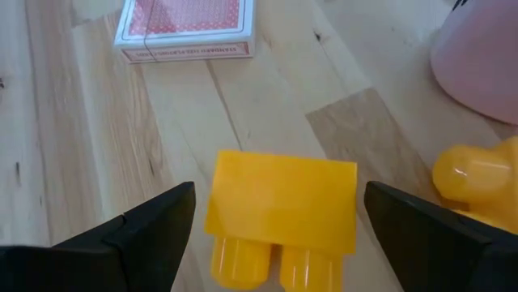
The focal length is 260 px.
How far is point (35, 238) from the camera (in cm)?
15.0
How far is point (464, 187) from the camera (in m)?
0.12
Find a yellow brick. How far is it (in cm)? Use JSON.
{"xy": [282, 212], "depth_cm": 11.0}
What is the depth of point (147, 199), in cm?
15.2
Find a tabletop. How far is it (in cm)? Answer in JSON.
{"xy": [73, 139], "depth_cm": 17.0}
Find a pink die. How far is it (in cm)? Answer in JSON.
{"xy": [483, 60], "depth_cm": 11.9}
